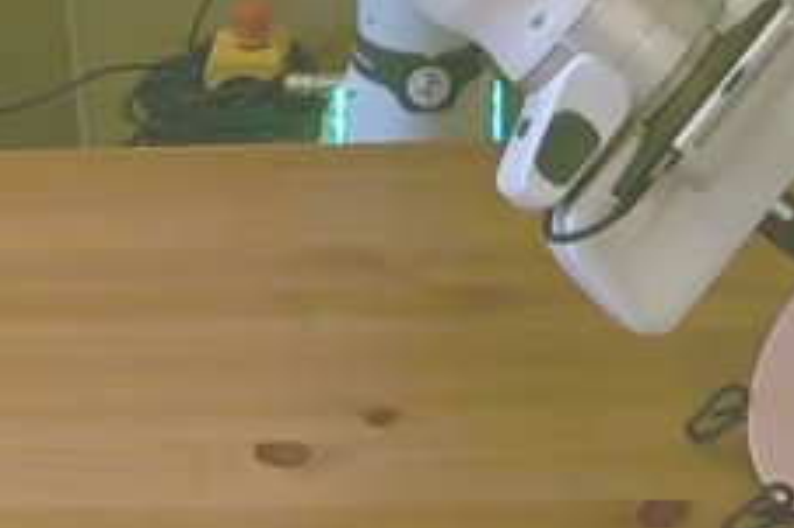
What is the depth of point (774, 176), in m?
0.618
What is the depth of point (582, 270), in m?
0.618
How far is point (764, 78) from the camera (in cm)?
61.7
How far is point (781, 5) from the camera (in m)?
0.618
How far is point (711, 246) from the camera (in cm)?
62.0
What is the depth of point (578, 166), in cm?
60.7
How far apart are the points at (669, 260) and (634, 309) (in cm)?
2.7
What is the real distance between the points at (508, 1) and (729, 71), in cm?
10.7
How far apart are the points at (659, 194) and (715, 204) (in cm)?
2.5
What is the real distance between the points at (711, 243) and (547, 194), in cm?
8.0
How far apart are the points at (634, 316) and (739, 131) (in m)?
0.095
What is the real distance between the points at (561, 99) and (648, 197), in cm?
6.3
